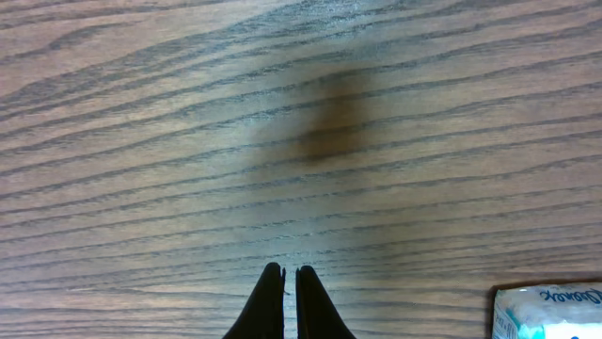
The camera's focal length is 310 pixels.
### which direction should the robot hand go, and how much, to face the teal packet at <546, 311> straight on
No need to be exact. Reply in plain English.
Aiming the tool tip at the teal packet at <546, 311> without moving forward requires 4 inches right and 1 inch down.

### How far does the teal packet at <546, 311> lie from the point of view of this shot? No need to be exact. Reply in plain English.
The distance from the camera to the teal packet at <546, 311> comes out to 5 inches.

